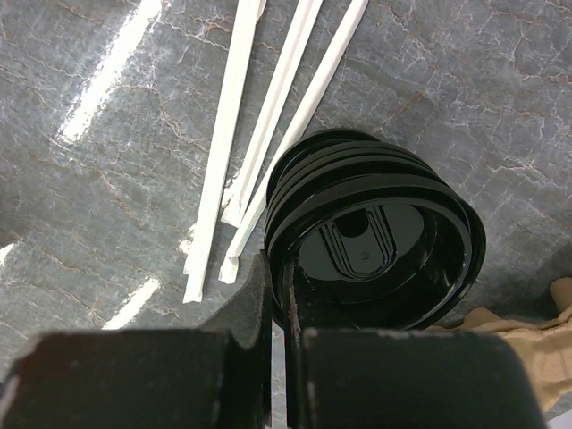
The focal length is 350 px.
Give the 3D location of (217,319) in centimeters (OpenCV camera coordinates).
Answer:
(-1.6, 2.5, 8.3)

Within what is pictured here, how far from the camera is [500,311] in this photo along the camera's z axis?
0.29m

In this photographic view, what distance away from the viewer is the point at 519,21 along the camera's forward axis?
0.657 ft

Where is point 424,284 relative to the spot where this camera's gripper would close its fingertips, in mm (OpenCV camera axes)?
(68, 12, 16)

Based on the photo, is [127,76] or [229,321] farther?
[127,76]

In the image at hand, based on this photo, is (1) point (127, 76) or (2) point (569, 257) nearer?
(1) point (127, 76)

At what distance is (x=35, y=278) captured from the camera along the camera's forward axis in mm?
283

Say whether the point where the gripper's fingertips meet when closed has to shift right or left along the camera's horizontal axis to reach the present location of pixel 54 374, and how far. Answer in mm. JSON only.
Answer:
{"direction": "left", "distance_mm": 19}

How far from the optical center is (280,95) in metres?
0.22

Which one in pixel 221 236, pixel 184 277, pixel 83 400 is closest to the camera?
pixel 83 400

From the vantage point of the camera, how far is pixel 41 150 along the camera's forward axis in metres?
0.24

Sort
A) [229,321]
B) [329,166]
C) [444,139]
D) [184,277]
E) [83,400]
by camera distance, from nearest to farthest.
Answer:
[83,400] < [229,321] < [329,166] < [444,139] < [184,277]

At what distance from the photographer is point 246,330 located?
0.07m

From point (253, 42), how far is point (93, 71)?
10.2 cm

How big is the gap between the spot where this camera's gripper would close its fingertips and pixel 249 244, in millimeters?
118

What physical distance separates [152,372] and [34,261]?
30.8cm

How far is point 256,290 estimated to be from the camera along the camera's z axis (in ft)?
0.34

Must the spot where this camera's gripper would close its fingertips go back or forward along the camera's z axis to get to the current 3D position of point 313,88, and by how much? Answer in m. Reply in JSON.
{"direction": "forward", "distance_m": 0.066}

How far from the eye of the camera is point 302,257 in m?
0.15

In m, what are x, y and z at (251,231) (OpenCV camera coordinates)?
(-0.024, 0.012, 0.258)

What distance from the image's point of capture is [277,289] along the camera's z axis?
136mm

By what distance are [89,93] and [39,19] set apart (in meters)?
0.05

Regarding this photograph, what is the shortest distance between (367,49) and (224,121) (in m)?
0.10

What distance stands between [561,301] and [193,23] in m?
0.33

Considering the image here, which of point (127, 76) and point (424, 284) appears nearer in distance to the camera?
point (424, 284)

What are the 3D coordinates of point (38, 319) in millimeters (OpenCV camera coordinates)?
(-214, 91, 301)

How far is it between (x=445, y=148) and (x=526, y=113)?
2.10 inches
